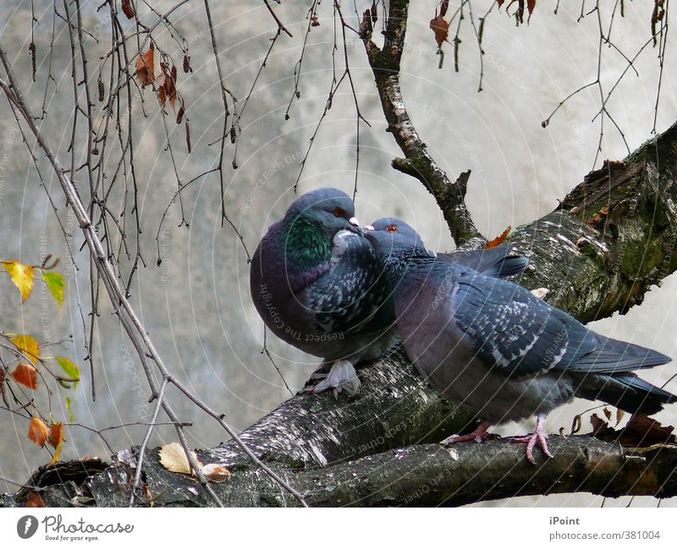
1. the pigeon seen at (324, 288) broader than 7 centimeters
Yes.
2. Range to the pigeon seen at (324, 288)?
About 97.1 centimeters.
